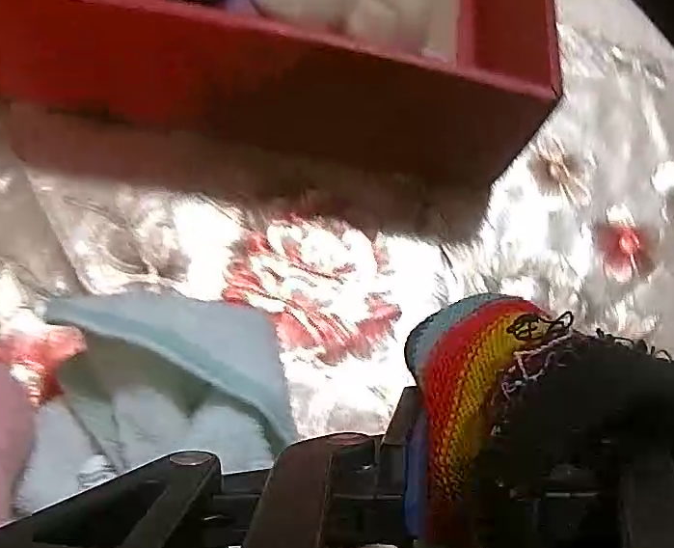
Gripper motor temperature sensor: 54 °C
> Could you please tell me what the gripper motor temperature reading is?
54 °C
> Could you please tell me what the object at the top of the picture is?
It is a red open box with some pale items inside.
> Which sits further from the lens, the shiny floral cover located at x=336, y=257 or the light blue cloth located at x=181, y=372?
the shiny floral cover
> Judge whether the red box located at x=210, y=64 lies more than 0.4 m away from the camera. Return a boolean.
false
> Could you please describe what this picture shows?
A dark gripper is seen over a shiny floral cover, with a red box at the top, a folded light blue cloth at the lower left, and a striped knitted item at the lower right.
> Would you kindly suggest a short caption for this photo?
Gripper above fabrics on a floral cover
